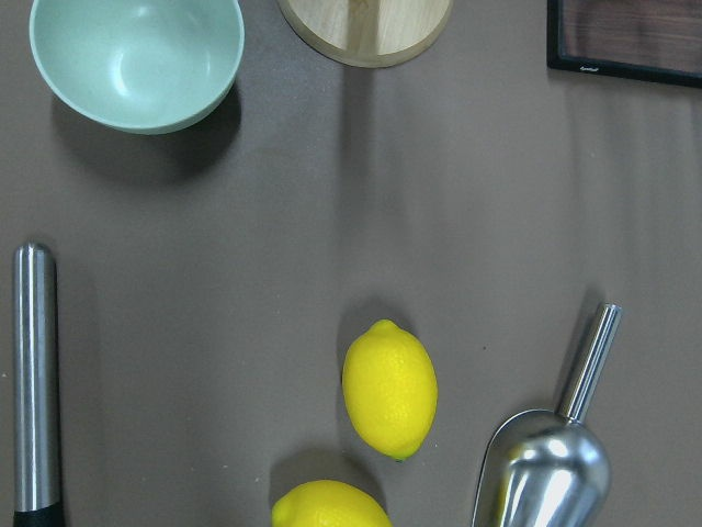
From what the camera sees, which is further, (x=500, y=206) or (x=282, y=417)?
(x=500, y=206)

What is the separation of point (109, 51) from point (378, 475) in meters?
0.372

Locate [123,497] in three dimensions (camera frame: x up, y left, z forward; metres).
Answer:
(-0.163, 0.158, 0.349)

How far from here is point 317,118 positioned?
40.1 cm

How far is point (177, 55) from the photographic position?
0.384 meters

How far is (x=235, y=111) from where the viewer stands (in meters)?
0.392

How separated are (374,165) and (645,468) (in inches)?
12.89

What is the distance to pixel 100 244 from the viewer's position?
1.200ft

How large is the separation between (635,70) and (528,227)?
17.2cm

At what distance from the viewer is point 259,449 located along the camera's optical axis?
1.202ft

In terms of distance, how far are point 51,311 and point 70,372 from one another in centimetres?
4.6

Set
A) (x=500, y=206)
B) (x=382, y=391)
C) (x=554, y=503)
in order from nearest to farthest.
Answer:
(x=382, y=391) < (x=554, y=503) < (x=500, y=206)

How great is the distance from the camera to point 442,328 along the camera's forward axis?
39.6 cm

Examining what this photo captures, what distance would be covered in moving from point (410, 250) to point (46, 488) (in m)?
0.298

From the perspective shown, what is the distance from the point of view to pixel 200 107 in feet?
1.083

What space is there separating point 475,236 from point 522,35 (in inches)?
7.21

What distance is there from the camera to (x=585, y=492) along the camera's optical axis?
14.38 inches

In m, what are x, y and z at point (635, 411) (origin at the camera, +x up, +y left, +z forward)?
(-0.122, -0.231, 0.412)

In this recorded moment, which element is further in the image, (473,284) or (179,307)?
(473,284)

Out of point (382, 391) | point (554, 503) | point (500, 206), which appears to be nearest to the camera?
point (382, 391)

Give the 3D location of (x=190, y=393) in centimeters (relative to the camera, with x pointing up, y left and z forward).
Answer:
(-9.4, 11.6, 36.3)

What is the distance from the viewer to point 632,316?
1.383 feet
